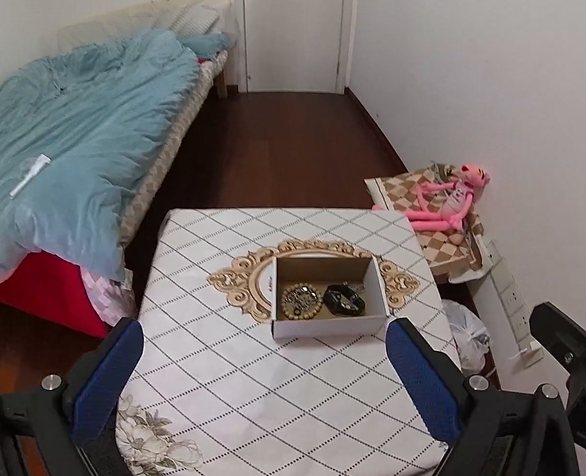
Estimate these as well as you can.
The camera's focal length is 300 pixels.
viewer distance to the point at (286, 71) (m): 2.243
deeper object, the point at (263, 236) vs the point at (420, 80): point at (420, 80)
viewer distance to the point at (218, 249) (m): 0.589
camera depth of the point at (408, 24) (m): 1.163
depth reading for the point at (24, 144) (m): 0.675
